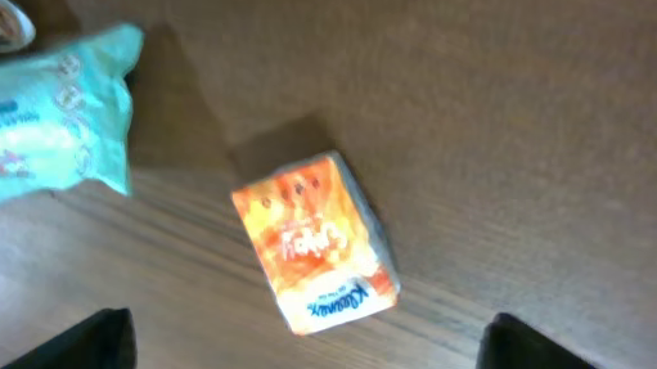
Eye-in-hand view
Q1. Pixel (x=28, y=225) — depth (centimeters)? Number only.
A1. 24.0

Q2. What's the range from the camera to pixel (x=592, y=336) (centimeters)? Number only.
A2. 19.7

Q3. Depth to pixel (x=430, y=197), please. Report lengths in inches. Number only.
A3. 7.9

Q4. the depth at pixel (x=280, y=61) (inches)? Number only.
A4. 7.9

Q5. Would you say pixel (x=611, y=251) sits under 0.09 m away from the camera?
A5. No.

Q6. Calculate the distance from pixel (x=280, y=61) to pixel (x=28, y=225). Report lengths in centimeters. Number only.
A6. 18.4

